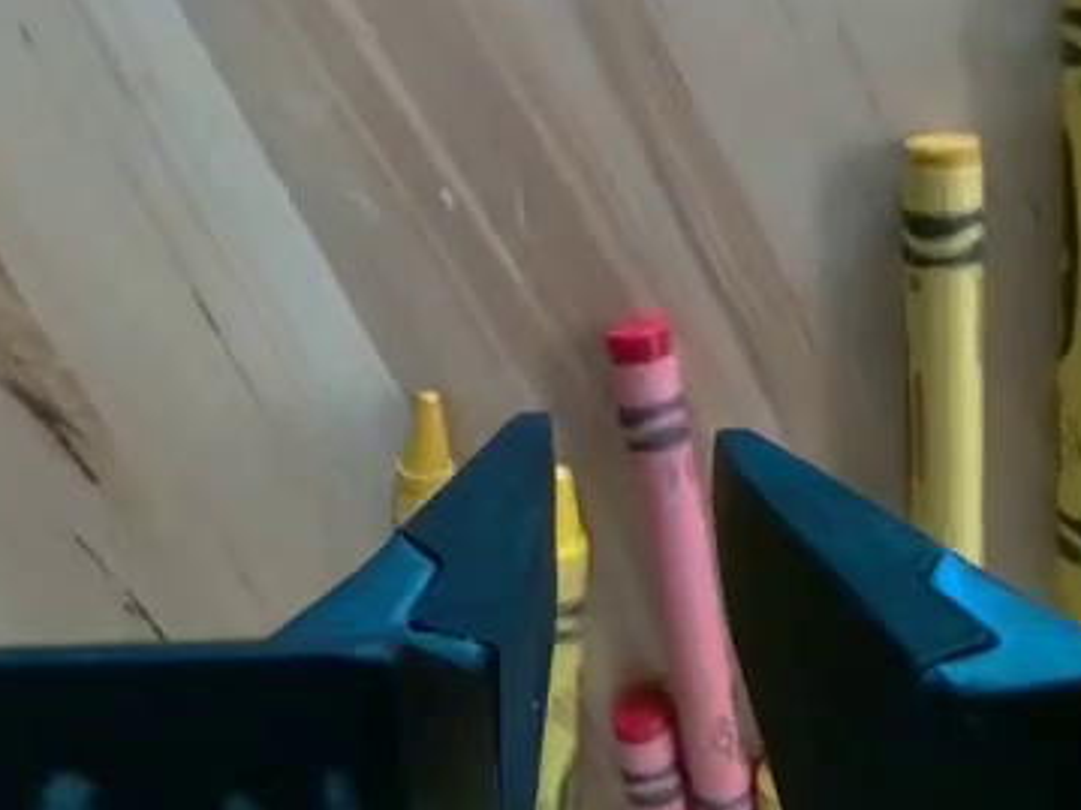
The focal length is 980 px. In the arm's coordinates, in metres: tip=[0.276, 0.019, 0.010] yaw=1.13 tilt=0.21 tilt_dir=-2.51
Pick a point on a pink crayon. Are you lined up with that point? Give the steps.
Pink crayon: at (651, 401)
Going straight down, the gripper lands at: (671, 403)
Error right in the image ≈ -0.002 m
Error up in the image ≈ 0.000 m
Image right, in the arm's axes = (cos(yaw), sin(yaw)) = (cos(1.13), sin(1.13)) = (0.427, 0.904)
Image up, in the arm's axes = (-sin(yaw), cos(yaw)) = (-0.904, 0.427)
Move = error right * image right + error up * image up = -0.002 * (0.427, 0.904) + 0.000 * (-0.904, 0.427) = (-0.001, -0.002) m
Goal = tip + move = (0.276, 0.019) + (-0.001, -0.002) = (0.275, 0.017) m
Distance to move = sqrt((-0.001)^2 + (-0.002)^2) = 0.002 m
Lined up (within 0.02 m)? 0.002 < 0.02, so yes
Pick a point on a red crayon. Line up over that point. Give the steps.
Red crayon: at (645, 730)
Going straight down, the gripper lands at: (671, 403)
Error right in the image ≈ -0.002 m
Error up in the image ≈ -0.053 m
Image right, in the arm's axes = (cos(yaw), sin(yaw)) = (cos(1.13), sin(1.13)) = (0.427, 0.904)
Image up, in the arm's axes = (-sin(yaw), cos(yaw)) = (-0.904, 0.427)
Move = error right * image right + error up * image up = -0.002 * (0.427, 0.904) + (-0.053) * (-0.904, 0.427) = (0.047, -0.024) m
Goal = tip + move = (0.276, 0.019) + (0.047, -0.024) = (0.323, -0.005) m
Distance to move = sqrt(0.047^2 + (-0.024)^2) = 0.053 m
Lined up already (within 0.02 m)? 0.053 >= 0.02, so no
